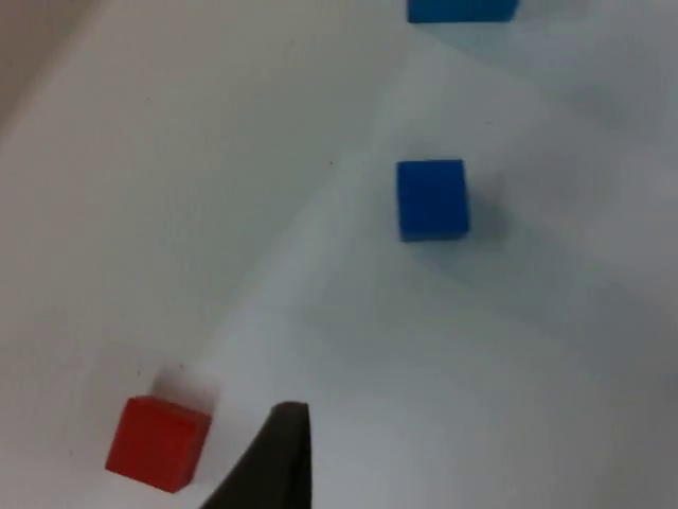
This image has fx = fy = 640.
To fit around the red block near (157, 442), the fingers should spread 4 cm.
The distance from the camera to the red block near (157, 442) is 26 cm.
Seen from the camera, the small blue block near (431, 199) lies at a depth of 27 cm.
